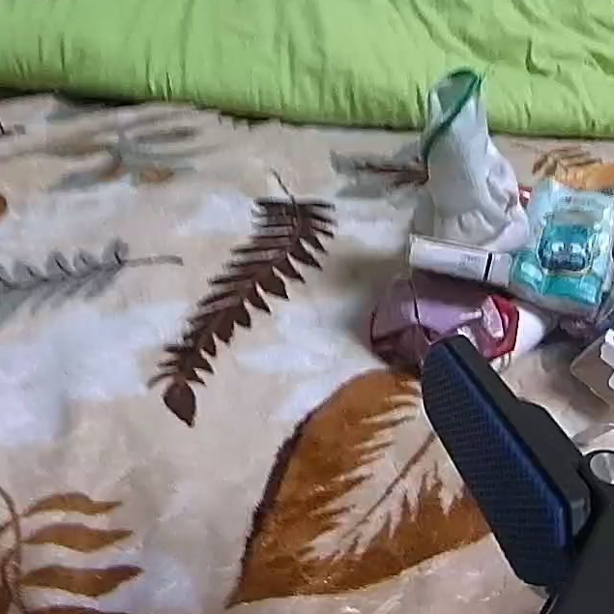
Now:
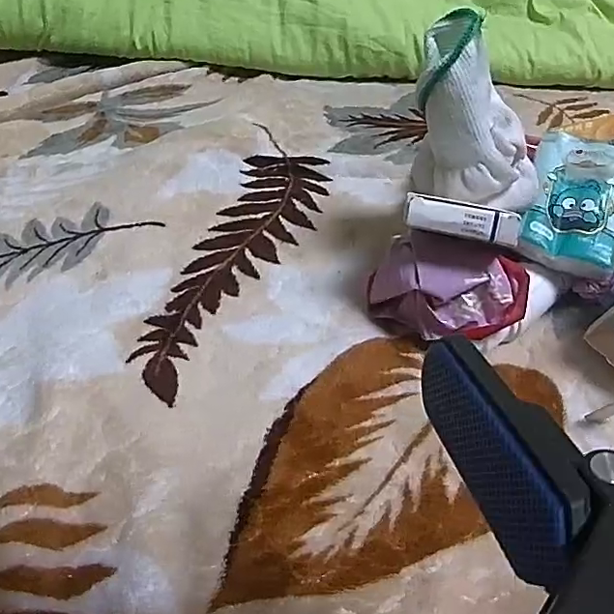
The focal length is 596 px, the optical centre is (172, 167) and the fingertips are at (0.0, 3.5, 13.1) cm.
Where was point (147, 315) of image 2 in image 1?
[166, 343]
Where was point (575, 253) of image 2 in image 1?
[563, 292]
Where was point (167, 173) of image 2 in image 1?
[182, 212]
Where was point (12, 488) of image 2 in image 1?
[44, 495]
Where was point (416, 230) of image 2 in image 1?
[416, 270]
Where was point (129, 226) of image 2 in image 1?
[148, 261]
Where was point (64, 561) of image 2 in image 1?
[93, 562]
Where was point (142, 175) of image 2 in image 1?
[158, 213]
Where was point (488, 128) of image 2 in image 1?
[485, 177]
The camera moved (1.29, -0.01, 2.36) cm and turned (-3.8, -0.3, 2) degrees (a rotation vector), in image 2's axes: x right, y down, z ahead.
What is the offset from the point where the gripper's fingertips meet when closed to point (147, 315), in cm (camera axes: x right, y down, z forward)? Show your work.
Same point in image 1: (166, 343)
Lens distortion: small
Without the rotation = (166, 343) rotated by (3.8, 0.3, -2) degrees = (175, 301)
Shift in x = 175 - 147 = 28 px
Pixels from centre = 175 - 172 = 3 px
Depth = (focal length * move right - pixels from centre * move ahead) / shift = (596 * 1.29 - 3 * 2.36) / 28 = (768.84 - 7.08) / 28 = 761.76 / 28 = 27.2 cm
Right of the camera ~ -1.2 cm
Down from the camera ~ 6.9 cm
From the fingertips = (right, down, depth) - fingertips = (-1.2, 6.9, 27.2) - (0.0, 3.5, 13.1) = (-1.2, 3.4, 14.1) cm
Between the fingers? no
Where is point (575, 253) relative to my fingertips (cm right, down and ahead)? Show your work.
Same point in image 1: (563, 292)
Lens distortion: too large to triangulate
Depth ~ 22.8 cm
Right of the camera ~ 18.7 cm
Down from the camera ~ 4.0 cm
From the fingertips = (right, down, depth) - fingertips = (18.7, 4.0, 22.8) - (0.0, 3.5, 13.1) = (18.7, 0.5, 9.7) cm
Between the fingers? no
